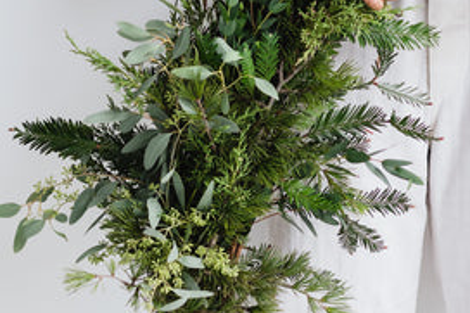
Find the distance between the green leaf located at (185, 298) and the camera. Measure in feet. Tell me briefly.
Answer: Somewhere near 4 feet.
Say the depth of pixel (220, 121). Measure in feet. Tell me briefly.
Answer: It's roughly 4 feet from the lens.
Measure pixel (50, 258) to pixel (220, 121), straight line. Measure in feet. Tell me briefly.
Answer: Estimated: 2 feet.
Could you estimate how far the pine branch located at (57, 137) is from the camera in feet? Tell me briefly.
Answer: 5 feet, roughly.
Say the depth of pixel (35, 87). Measure in feet. Tell me briefly.
Answer: It's 6 feet away.
Is the distance from the camera to pixel (50, 258) smaller than the distance from the camera to pixel (448, 97)?
Answer: No.
Pixel (448, 97) and pixel (35, 87): distance in feet? Tell me briefly.
Answer: The distance is about 2 feet.
